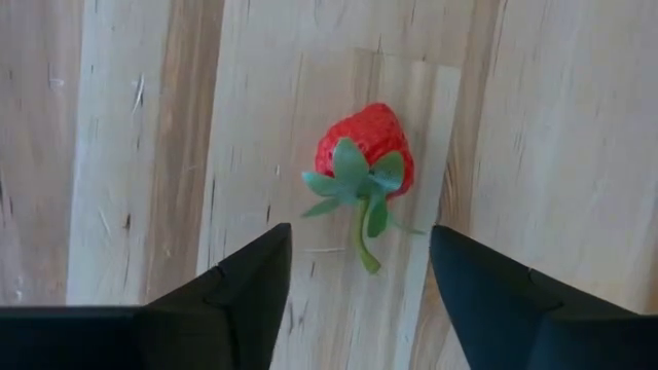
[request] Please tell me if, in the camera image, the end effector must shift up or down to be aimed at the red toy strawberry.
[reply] up
